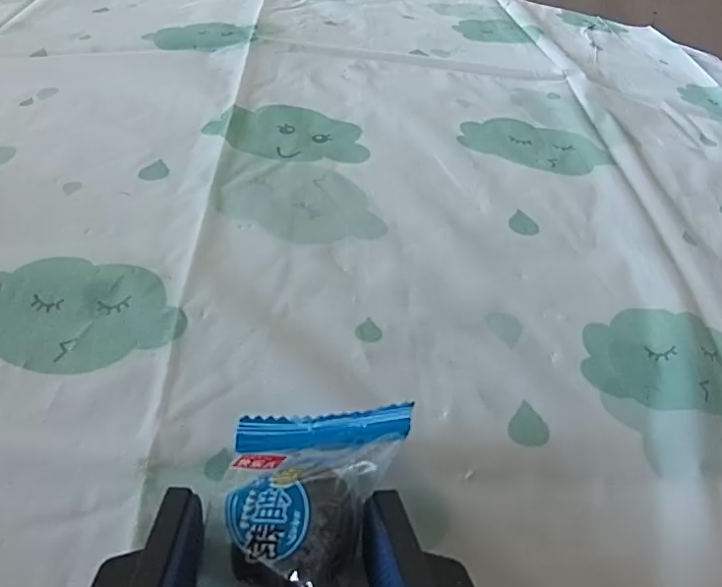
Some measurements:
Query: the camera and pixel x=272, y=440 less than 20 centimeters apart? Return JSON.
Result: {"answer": true}
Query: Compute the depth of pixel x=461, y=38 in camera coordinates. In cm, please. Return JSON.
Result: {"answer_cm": 34.2}
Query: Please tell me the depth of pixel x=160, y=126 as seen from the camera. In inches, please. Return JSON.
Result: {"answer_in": 9.2}
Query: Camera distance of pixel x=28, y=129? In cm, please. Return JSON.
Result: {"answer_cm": 22.9}
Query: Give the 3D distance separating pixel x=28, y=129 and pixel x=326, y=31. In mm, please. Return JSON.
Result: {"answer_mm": 174}
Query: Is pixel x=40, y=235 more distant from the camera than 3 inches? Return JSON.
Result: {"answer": true}
